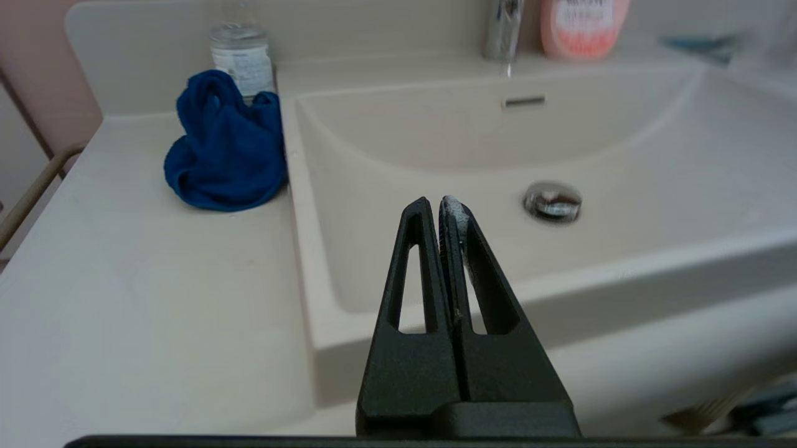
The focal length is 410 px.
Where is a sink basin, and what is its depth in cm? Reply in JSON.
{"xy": [665, 137], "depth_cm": 55.8}
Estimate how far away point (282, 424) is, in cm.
22.7
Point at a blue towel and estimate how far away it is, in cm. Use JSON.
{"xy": [225, 159], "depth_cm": 37.1}
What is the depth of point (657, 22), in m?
0.633
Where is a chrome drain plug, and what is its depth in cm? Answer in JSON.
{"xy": [551, 200], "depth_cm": 48.4}
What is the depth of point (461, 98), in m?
0.501
